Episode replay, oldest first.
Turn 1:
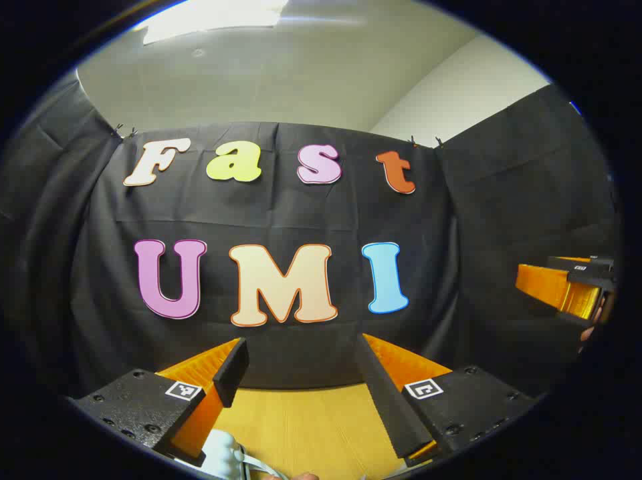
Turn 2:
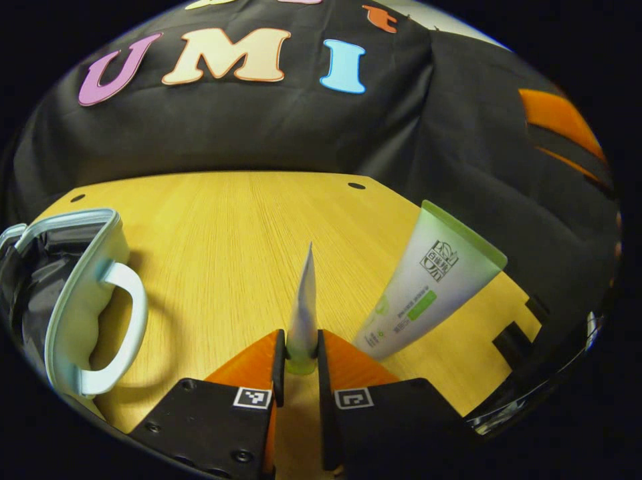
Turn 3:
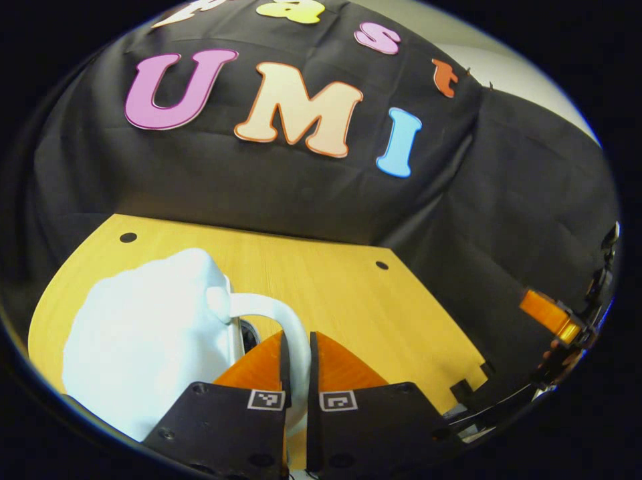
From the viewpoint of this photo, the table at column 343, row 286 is 56.5 centimetres away.
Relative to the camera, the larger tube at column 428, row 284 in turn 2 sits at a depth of 9.4 centimetres.
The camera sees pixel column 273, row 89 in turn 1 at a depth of 149.3 centimetres.
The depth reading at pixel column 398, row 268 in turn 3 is 76.1 centimetres.
